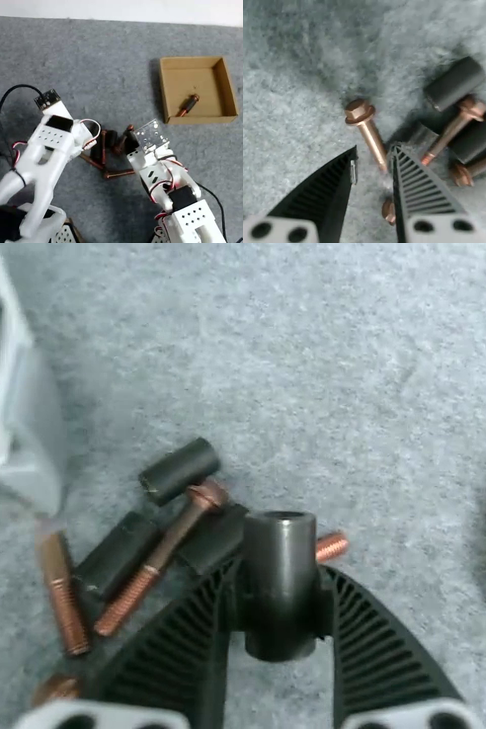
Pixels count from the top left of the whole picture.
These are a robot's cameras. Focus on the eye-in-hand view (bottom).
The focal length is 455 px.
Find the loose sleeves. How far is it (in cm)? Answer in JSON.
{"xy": [179, 469], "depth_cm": 19.8}
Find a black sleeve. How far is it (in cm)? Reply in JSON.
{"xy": [279, 547], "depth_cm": 11.2}
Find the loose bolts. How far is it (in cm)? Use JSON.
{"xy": [167, 547], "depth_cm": 18.5}
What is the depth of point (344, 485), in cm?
22.1
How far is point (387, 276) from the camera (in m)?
0.32
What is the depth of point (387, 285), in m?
0.31
